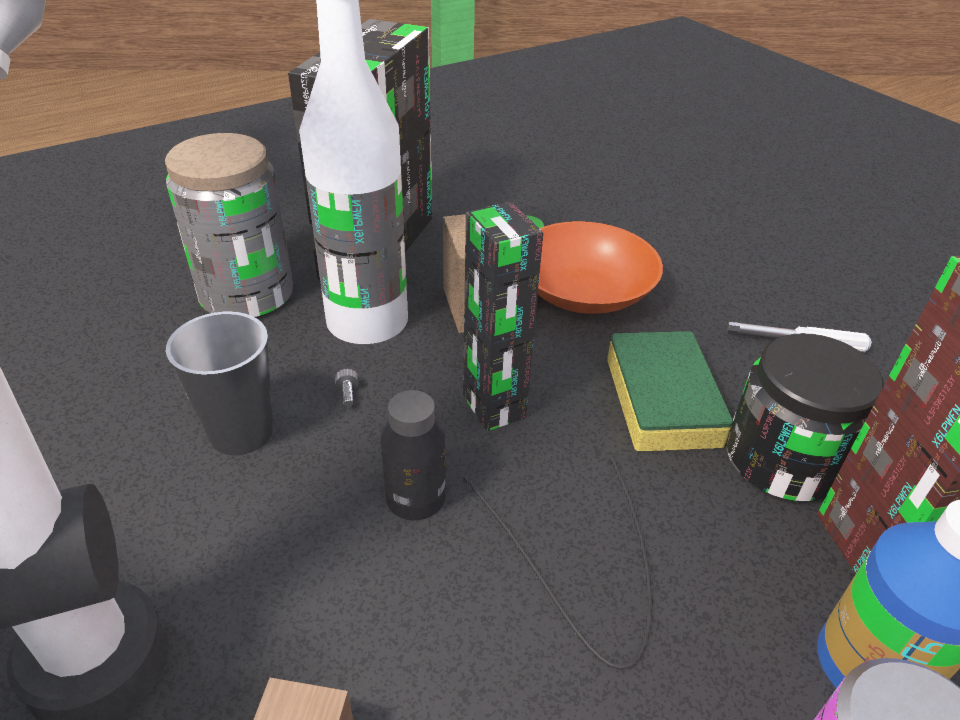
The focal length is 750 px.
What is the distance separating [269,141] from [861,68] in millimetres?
3429

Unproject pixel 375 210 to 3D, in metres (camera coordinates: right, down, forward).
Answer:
(-0.082, -0.118, 0.591)

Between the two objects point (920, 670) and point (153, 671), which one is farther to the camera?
point (153, 671)

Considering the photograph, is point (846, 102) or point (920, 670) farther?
point (846, 102)

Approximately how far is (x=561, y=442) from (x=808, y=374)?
18.6cm

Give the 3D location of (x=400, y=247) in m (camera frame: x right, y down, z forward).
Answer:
(-0.068, -0.096, 0.637)

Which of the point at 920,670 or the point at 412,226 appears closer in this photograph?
the point at 920,670

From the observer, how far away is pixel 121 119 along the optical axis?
9.682 feet

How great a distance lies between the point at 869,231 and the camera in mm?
843

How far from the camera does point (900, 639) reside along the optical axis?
393 mm

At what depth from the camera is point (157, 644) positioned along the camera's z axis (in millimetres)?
431

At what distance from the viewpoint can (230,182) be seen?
1.988 ft

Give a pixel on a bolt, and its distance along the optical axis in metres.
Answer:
(347,384), 0.615 metres

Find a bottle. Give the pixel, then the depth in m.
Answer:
(413, 457), 0.488 m

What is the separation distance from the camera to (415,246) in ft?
2.61

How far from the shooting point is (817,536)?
52.9 centimetres

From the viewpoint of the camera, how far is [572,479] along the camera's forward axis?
56.2cm

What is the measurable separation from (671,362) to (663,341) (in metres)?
0.03

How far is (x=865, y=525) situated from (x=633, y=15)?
10.718 feet
